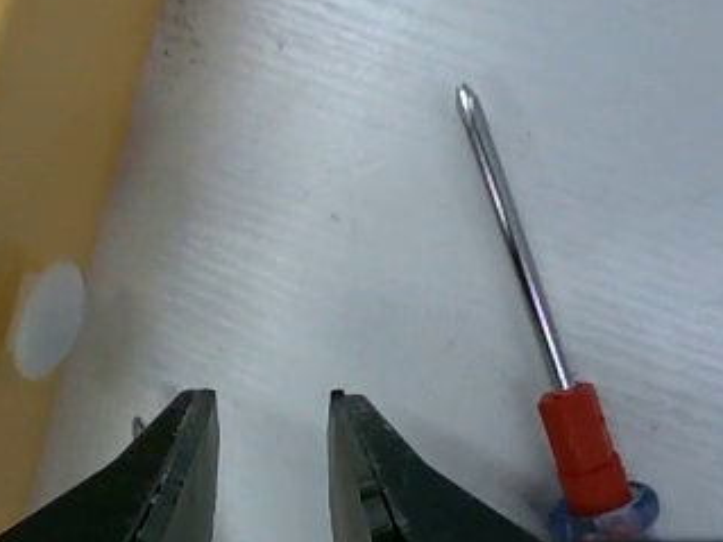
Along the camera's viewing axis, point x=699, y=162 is 17.9 cm out.
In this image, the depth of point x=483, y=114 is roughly 17.9 cm.
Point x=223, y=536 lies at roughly 18.7 cm from the camera.
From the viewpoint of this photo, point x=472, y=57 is 17.9 cm away.
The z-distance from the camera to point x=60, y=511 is 9.0 cm.
